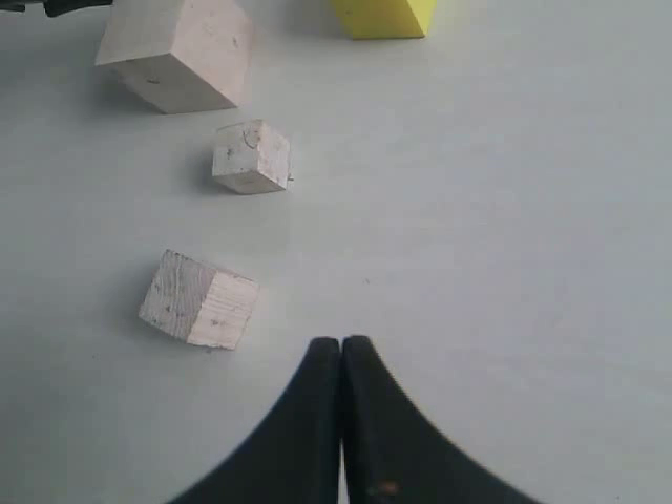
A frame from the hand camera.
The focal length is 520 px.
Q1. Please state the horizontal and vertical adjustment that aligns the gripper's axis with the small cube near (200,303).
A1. left: 8.4cm, down: 8.3cm

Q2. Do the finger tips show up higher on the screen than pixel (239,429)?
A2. yes

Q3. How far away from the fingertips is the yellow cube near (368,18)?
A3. roughly 29.9cm

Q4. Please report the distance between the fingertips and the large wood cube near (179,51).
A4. roughly 30.8cm

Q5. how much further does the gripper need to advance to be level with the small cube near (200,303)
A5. roughly 19.0cm

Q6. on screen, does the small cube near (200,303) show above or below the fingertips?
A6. above

